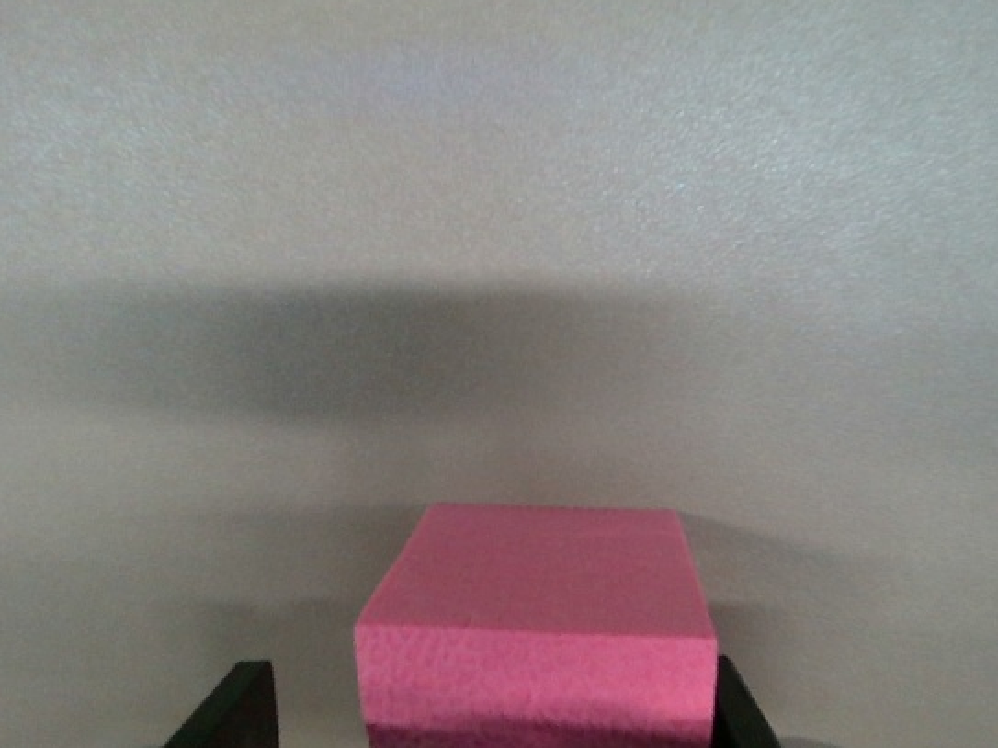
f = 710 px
hmm, the red block seen at <535, 671>... left of my hand or right?
a: right
b: left
a
What's the range from the camera to the red block seen at <535, 671>?
a: 5.3 centimetres
b: 11.5 centimetres
b
